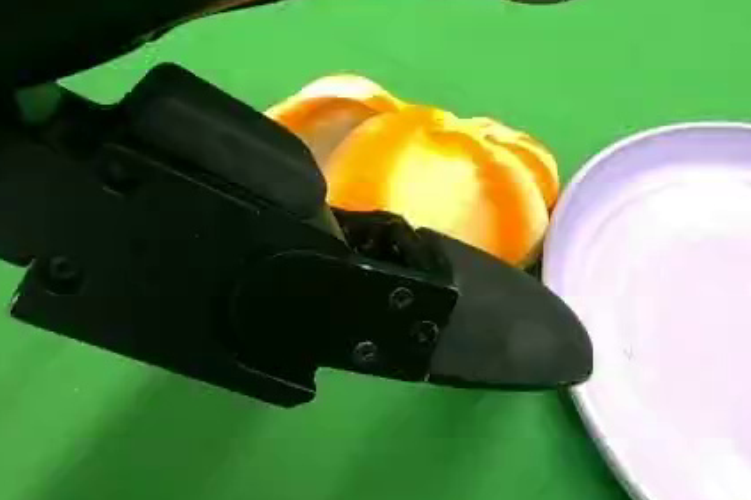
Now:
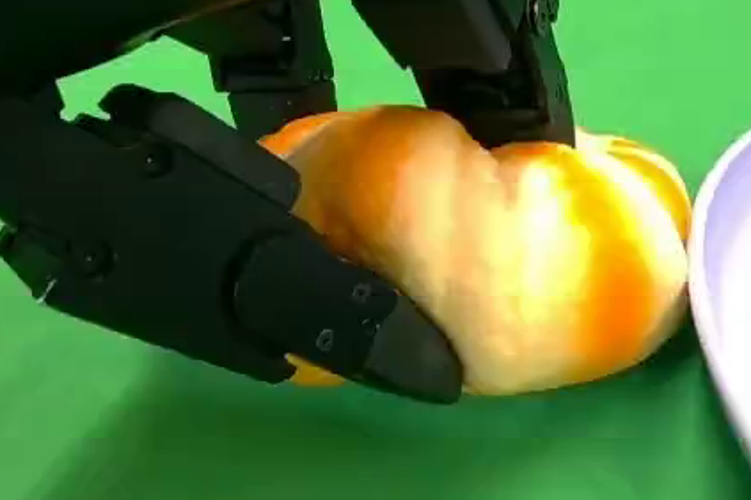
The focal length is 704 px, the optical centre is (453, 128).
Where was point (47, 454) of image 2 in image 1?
hidden
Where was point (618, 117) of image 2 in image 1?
[529, 111]
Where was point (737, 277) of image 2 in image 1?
[587, 250]
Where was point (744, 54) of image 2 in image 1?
[633, 68]
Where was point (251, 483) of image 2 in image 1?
hidden
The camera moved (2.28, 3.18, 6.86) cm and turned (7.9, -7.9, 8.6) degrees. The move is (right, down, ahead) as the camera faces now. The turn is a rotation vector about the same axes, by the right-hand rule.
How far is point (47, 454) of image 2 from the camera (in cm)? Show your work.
In image 1: hidden, so can't triangulate
Estimated depth ≈ 13.9 cm
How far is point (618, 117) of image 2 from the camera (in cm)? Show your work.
In image 1: (529, 111)
Lens distortion: small
With the camera's turn undone = (529, 111) rotated by (-7.9, 7.9, -8.6) degrees = (634, 190)
Shift in y = 190 - 117 = 73 px
Pixels from centre = 190 - 128 = 62 px
Depth = (focal length × move down - pixels from centre × move ahead) / shift = (704 × 3.18 - 62 × 6.86) / 73 = (2238.72 - 425.32) / 73 = 1813.4 / 73 = 24.8 cm
